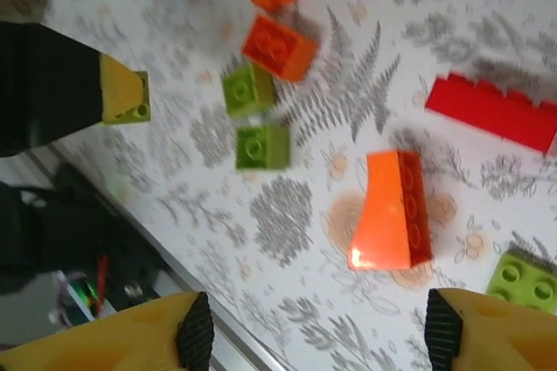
Reading the scene right to left like a line of text, which comes first, the long red brick near [495, 112] or the orange sloped brick near [387, 225]?
the long red brick
If the gripper closed right now aiming at the long red brick near [495, 112], on which side of the long red brick near [495, 112], from the camera's view, would the gripper close, right or left?
left
